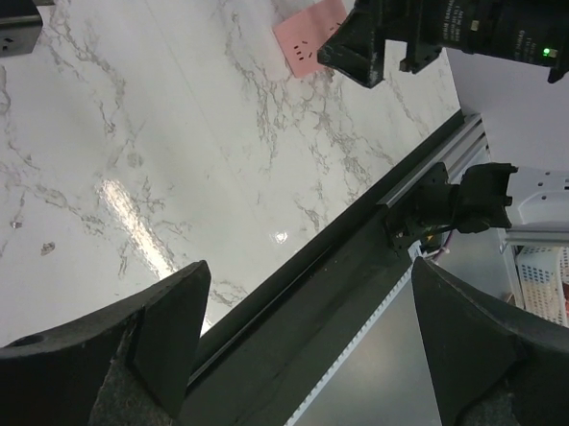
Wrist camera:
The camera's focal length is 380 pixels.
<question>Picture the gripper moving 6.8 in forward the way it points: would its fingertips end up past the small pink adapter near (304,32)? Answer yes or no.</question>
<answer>No</answer>
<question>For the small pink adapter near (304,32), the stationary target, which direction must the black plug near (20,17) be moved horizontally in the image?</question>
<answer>Right</answer>
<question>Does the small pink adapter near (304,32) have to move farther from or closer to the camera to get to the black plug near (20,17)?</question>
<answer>Closer</answer>
